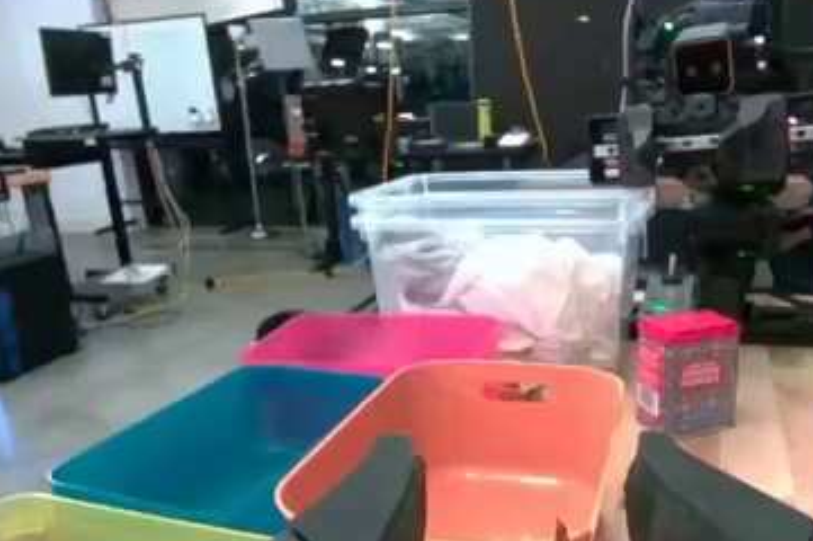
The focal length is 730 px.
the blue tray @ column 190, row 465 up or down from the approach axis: down
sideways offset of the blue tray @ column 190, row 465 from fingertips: left: 0.18 m
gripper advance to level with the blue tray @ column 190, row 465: 0.31 m
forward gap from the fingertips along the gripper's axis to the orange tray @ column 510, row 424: 0.32 m
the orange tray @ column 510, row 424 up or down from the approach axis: down
